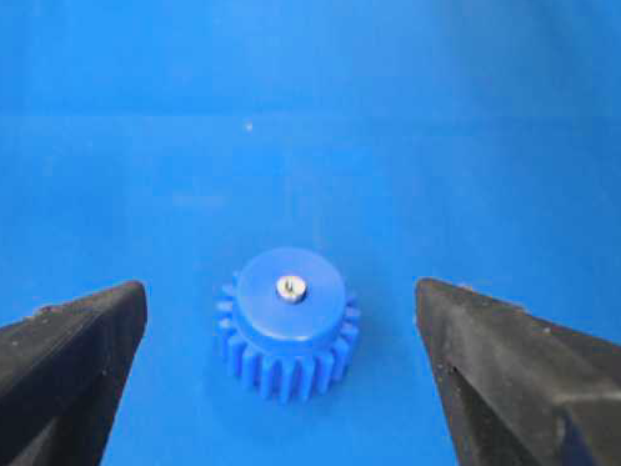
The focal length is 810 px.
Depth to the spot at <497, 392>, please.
0.108 m.
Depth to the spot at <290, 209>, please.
0.440 m.
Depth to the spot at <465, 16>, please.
0.562 m.
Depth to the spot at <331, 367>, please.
0.351 m.
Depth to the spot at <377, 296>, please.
0.408 m.
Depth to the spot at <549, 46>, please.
0.549 m.
